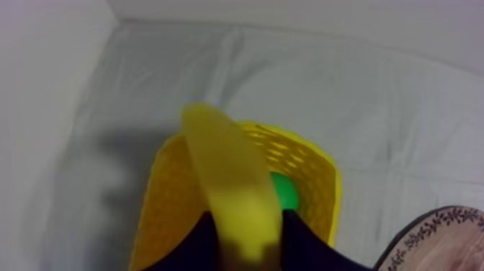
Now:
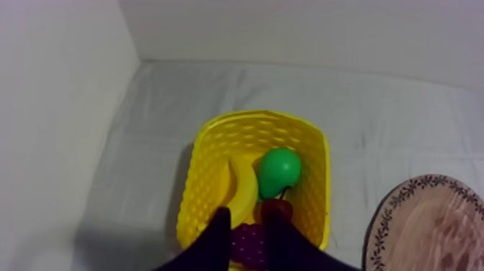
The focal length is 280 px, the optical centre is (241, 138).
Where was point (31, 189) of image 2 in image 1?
out of view
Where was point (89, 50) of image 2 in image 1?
[37, 26]
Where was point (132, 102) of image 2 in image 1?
[103, 78]
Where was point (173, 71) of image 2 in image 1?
[153, 36]
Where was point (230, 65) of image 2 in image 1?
[224, 28]
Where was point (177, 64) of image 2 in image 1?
[159, 26]
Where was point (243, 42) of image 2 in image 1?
[241, 0]
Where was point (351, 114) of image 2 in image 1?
[378, 113]
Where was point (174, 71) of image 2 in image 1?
[154, 36]
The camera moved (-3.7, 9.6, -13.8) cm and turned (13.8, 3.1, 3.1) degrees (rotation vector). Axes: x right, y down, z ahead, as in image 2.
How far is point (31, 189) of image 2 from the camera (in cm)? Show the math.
Match in image 1: out of view, so can't triangulate
Depth ≈ 32.6 cm
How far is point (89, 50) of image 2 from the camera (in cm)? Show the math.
Match in image 1: (37, 26)
Lens distortion: too large to triangulate
Depth ≈ 45.9 cm
